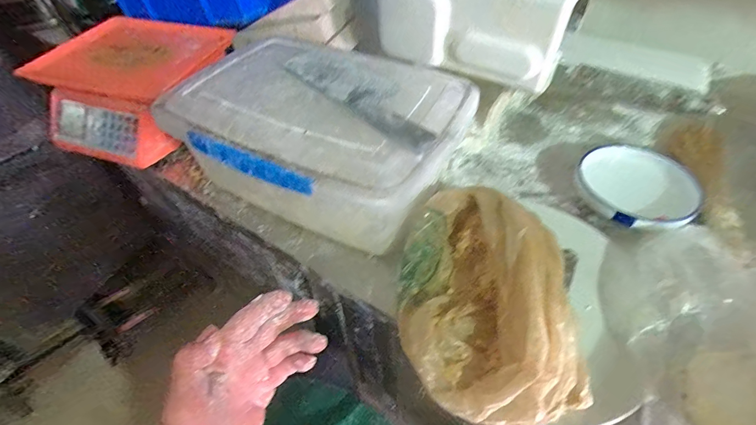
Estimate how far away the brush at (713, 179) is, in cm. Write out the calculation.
Opposite edges: (677, 126), (755, 266)
True size across the view: about 24.4 cm
Apparent size = sqrt((755 - 677)^2 + (266 - 126)^2) = 160 px
Focal length: about 350 px
Distance = focal length * true size / apparent size = 350 * 24.4 / 160 = 53.4 cm
